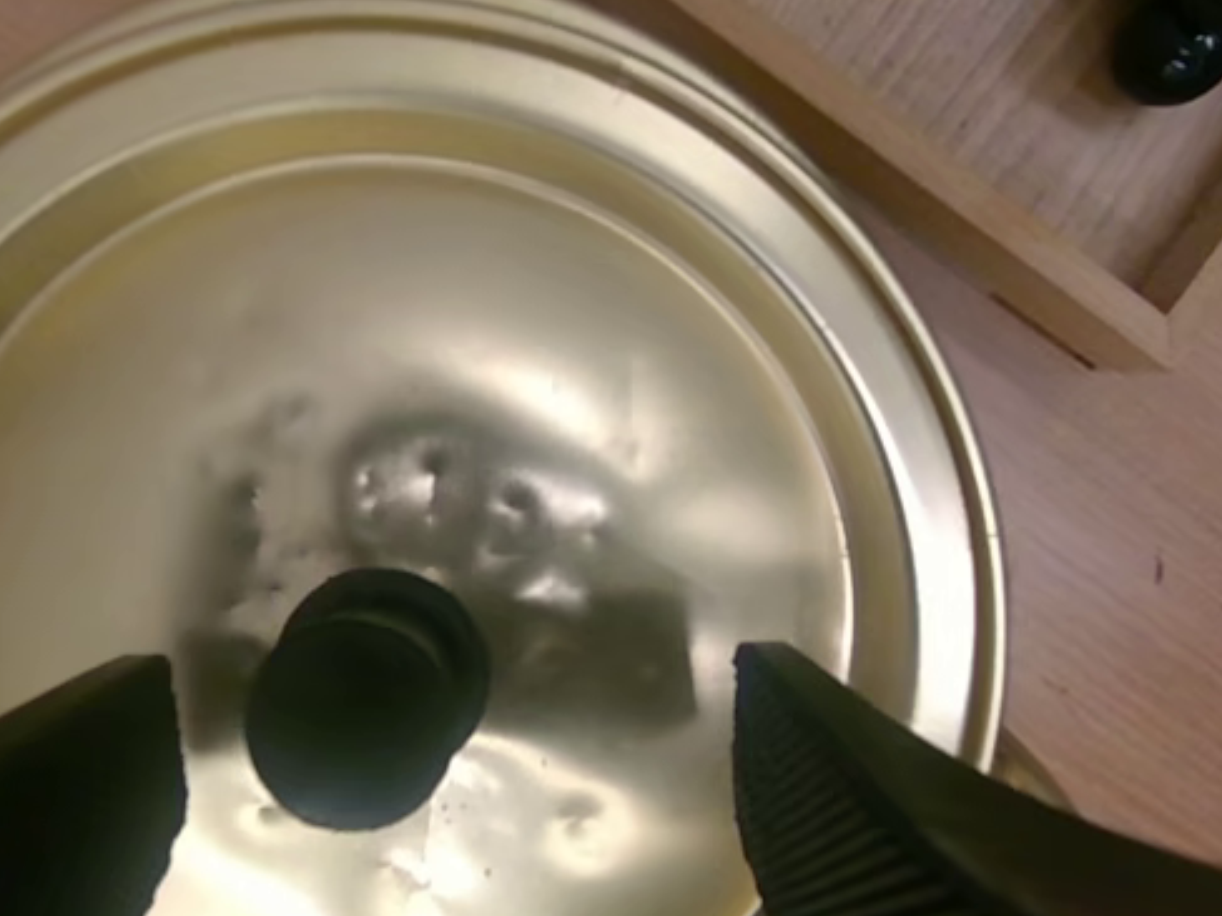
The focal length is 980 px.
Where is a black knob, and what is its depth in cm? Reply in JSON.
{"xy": [370, 691], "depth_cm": 10.9}
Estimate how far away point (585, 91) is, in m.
0.125
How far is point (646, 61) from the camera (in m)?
0.124
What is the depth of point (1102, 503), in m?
0.216
